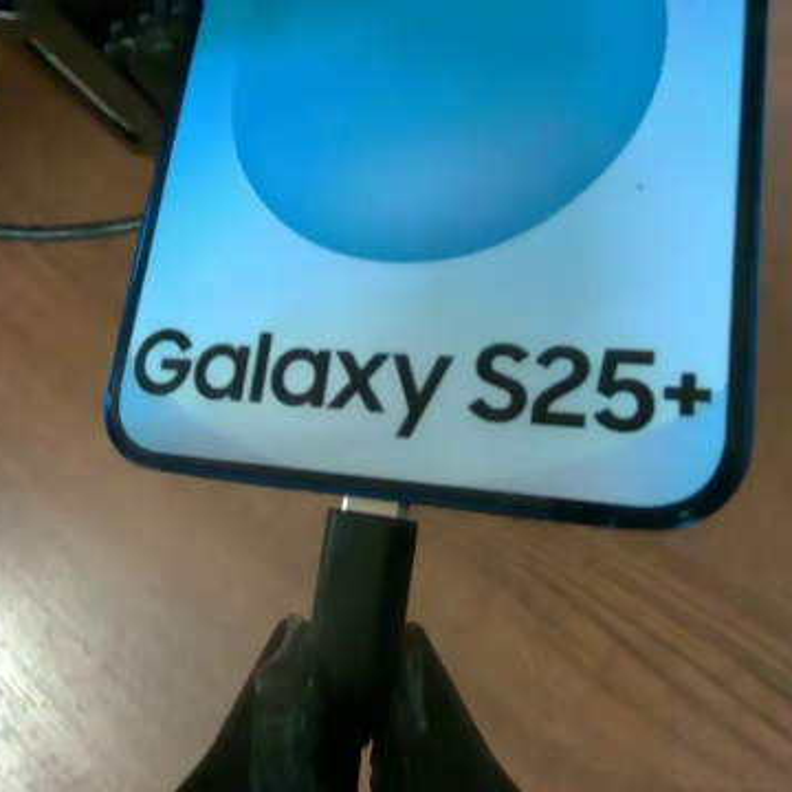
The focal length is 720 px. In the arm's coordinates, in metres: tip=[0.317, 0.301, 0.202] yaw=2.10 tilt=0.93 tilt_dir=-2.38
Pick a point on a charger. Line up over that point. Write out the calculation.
Charger: at (372, 577)
Where the gripper would land: (364, 655)
Offset right in the picture ≈ 0.005 m
Offset up in the picture ≈ 0.007 m
Picture right, in the arm's axes = (cos(yaw), sin(yaw)) = (cos(2.10), sin(2.10)) = (-0.505, 0.863)
Picture up, in the arm's axes = (-sin(yaw), cos(yaw)) = (-0.863, -0.505)
Move = offset right × picture right + offset up × picture up = 0.005 × (-0.505, 0.863) + 0.007 × (-0.863, -0.505) = (-0.009, 0.001) m
Goal = tip + move = (0.317, 0.301) + (-0.009, 0.001) = (0.308, 0.302) m
Length of the move = √((-0.009)² + 0.001²) = 0.009 m
Lined up before moving (within 0.02 m)? 0.009 < 0.02, so yes
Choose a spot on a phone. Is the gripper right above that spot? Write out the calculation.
Phone: at (436, 243)
Where the gripper would land: (364, 655)
Offset right in the picture ≈ 0.018 m
Offset up in the picture ≈ 0.042 m
Picture right, in the arm's axes = (cos(yaw), sin(yaw)) = (cos(2.10), sin(2.10)) = (-0.505, 0.863)
Picture up, in the arm's axes = (-sin(yaw), cos(yaw)) = (-0.863, -0.505)
Move = offset right × picture right + offset up × picture up = 0.018 × (-0.505, 0.863) + 0.042 × (-0.863, -0.505) = (-0.045, -0.006) m
Goal = tip + move = (0.317, 0.301) + (-0.045, -0.006) = (0.272, 0.295) m
Length of the move = √((-0.045)² + (-0.006)²) = 0.045 m
Lined up (within 0.02 m)? 0.045 ≥ 0.02, so no
